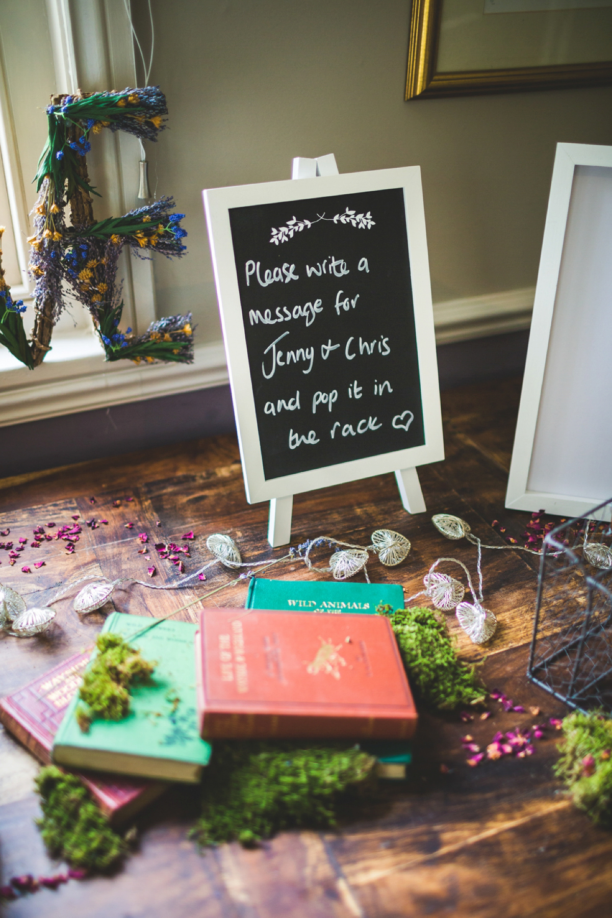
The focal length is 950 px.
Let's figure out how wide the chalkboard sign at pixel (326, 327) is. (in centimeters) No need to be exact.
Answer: 22 cm.
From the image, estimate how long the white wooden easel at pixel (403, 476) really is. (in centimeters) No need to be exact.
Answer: 43 cm.
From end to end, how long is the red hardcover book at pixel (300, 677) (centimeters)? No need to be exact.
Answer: 18 cm.
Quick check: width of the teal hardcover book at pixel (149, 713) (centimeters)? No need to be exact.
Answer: 12 cm.
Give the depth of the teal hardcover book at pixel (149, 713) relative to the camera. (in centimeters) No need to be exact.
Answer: 78 cm.
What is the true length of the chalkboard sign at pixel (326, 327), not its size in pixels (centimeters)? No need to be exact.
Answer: 32 cm.
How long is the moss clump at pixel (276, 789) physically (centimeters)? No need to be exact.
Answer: 14 cm.
